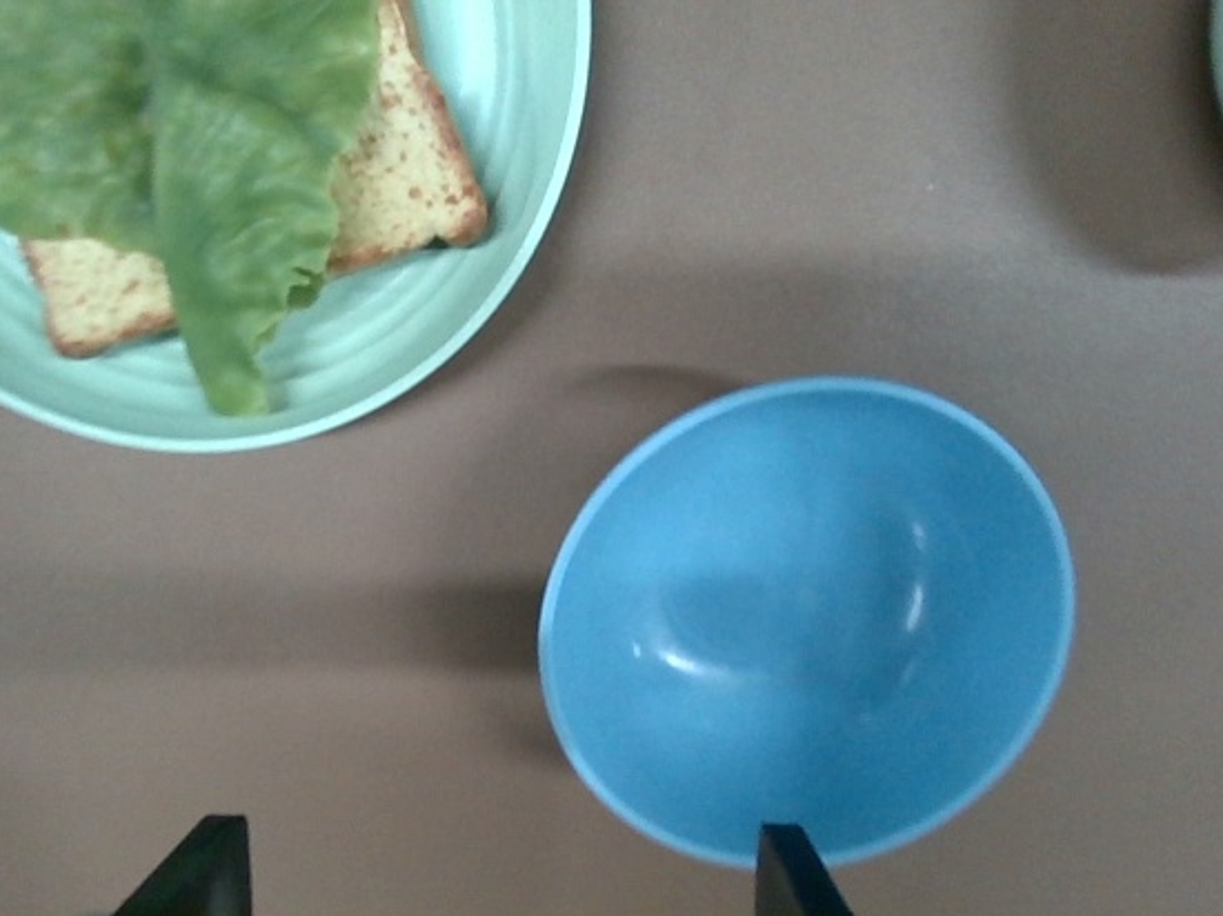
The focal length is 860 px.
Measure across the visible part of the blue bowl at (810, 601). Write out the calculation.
Real size ≈ 13.4 cm
Edge pixels: (541, 622), (1072, 622)
Apparent size = 1072 − 541 = 531 px
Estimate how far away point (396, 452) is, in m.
0.253
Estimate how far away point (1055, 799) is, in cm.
30.1
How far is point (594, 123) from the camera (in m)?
0.227
